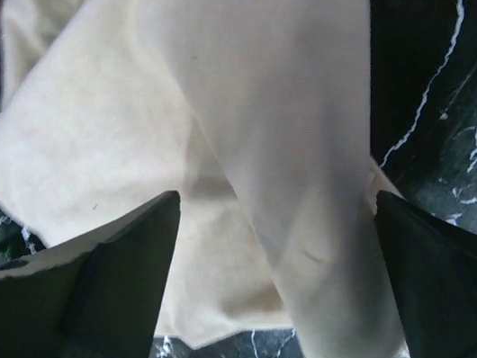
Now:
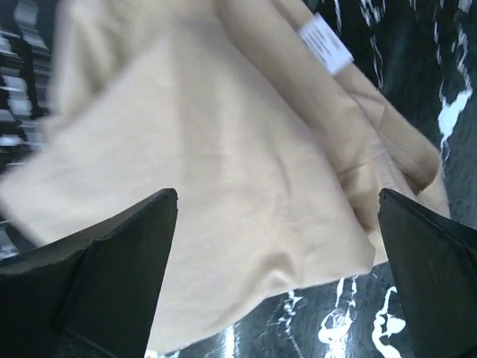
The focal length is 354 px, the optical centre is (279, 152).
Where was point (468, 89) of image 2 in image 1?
out of view
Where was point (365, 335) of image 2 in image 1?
out of view
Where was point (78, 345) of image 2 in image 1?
on the gripper
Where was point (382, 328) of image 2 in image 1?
out of view
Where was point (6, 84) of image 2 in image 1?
out of view
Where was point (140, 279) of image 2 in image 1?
on the gripper
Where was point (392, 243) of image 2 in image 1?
on the gripper
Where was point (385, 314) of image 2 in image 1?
out of view
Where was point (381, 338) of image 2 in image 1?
out of view
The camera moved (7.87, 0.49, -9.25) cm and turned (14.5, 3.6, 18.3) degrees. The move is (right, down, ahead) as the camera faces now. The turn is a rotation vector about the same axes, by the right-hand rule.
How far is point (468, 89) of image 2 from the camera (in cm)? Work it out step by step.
In image 1: out of view, so can't triangulate
Depth by eye: about 20.1 cm
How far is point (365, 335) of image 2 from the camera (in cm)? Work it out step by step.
In image 1: out of view, so can't triangulate
Depth by eye: about 26.3 cm
